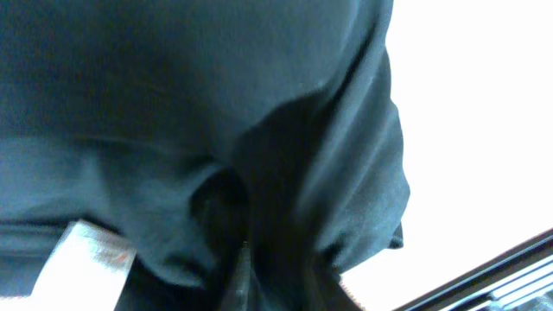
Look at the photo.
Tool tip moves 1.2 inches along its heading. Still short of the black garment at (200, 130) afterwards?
Yes
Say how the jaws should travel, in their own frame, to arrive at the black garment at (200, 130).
Left by 1.4 inches, then up by 0.9 inches, then forward by 2.3 inches
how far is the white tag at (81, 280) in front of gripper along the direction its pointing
1.1 inches
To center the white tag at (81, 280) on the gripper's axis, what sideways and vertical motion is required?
Left by 3.9 inches, then down by 1.9 inches
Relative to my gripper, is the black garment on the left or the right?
Left
